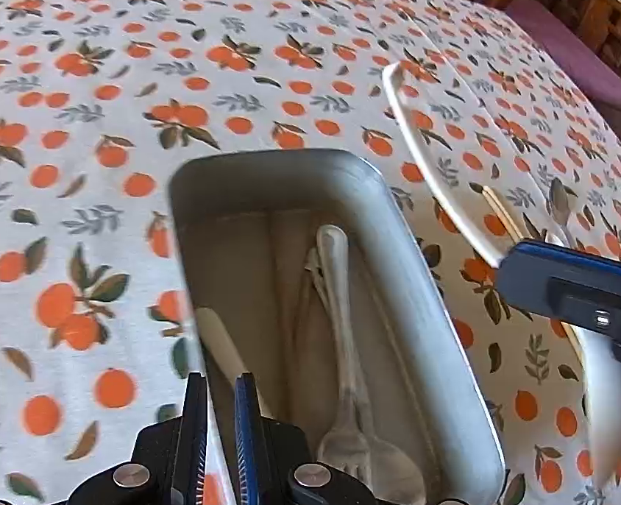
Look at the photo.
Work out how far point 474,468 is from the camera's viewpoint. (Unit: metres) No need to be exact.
0.20 m
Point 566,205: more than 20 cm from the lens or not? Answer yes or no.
Yes
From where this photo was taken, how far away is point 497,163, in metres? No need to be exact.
0.40 m
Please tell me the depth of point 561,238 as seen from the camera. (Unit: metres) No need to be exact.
0.37 m
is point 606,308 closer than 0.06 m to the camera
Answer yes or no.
No
